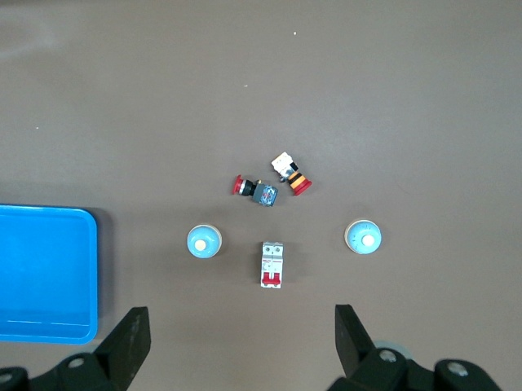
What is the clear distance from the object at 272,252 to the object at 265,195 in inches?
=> 2.6 inches
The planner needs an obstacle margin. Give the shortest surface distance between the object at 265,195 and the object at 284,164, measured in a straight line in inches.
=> 0.7 inches
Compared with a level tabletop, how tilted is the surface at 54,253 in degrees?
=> 1°
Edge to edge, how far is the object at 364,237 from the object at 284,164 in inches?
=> 4.2 inches
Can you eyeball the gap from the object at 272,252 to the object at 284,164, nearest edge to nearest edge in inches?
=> 3.6 inches
